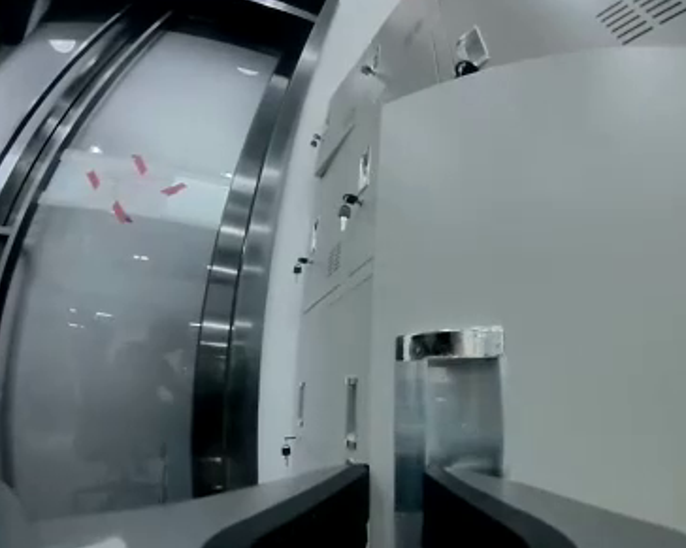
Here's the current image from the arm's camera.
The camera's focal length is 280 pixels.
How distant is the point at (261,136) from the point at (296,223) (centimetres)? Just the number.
54.9

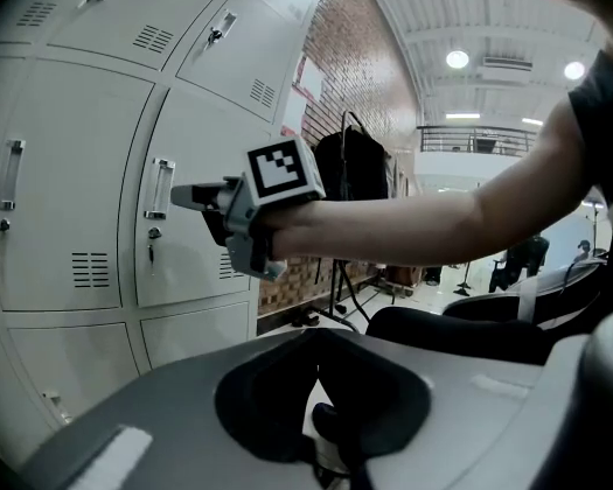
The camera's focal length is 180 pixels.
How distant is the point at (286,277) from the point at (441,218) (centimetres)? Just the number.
116.9

